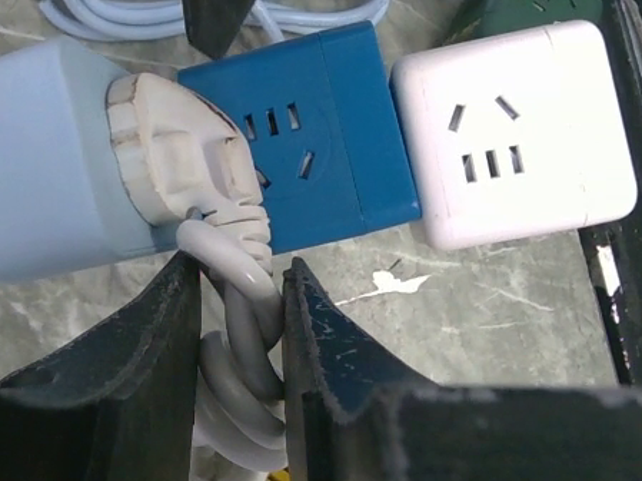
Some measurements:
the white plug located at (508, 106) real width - 6cm
